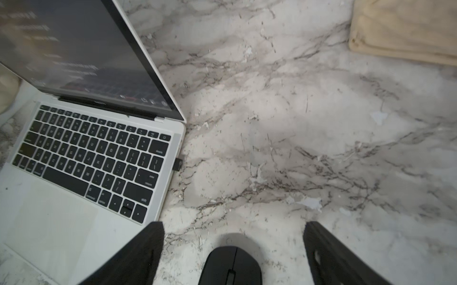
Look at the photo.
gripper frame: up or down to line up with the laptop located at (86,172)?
Down.

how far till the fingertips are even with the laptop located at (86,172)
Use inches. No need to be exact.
Roughly 4 in.

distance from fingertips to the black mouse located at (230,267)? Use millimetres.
Roughly 75 mm.

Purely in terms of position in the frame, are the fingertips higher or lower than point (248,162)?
Lower.

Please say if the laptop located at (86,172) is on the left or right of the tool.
Left.

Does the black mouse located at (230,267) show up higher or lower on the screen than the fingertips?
Lower.

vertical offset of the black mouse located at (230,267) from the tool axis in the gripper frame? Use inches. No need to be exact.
3 in down.

